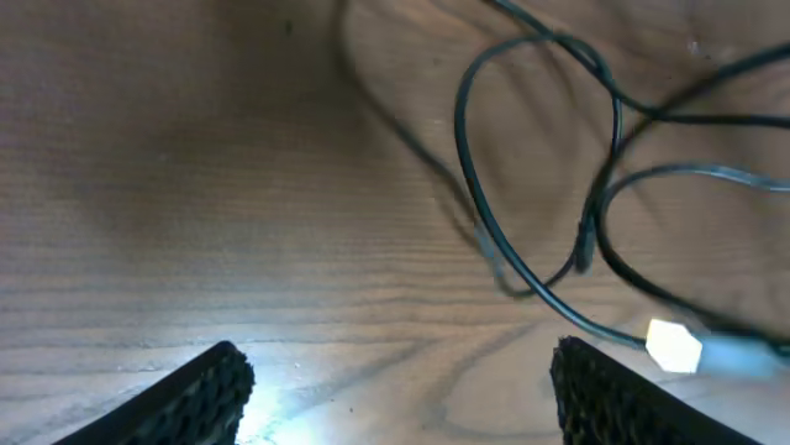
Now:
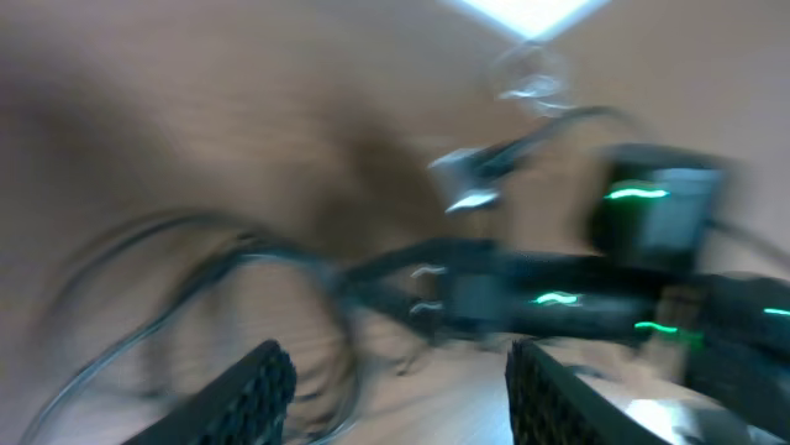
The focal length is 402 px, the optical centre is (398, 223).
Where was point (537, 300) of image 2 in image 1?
moved
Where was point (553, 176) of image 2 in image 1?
out of view
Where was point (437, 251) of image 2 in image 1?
moved
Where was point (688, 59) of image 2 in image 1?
out of view
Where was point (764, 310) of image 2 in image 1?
moved
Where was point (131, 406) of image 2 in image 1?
[330, 323]
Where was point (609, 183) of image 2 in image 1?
moved
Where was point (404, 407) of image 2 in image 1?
hidden
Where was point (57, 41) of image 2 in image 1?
out of view
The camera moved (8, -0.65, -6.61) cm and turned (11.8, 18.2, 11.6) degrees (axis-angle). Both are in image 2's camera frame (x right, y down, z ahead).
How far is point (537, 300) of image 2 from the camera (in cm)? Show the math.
In image 1: it moved, so can't triangulate
Estimated depth ≈ 23.7 cm
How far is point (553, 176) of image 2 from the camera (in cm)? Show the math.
In image 1: out of view, so can't triangulate
Estimated depth ≈ 75.8 cm
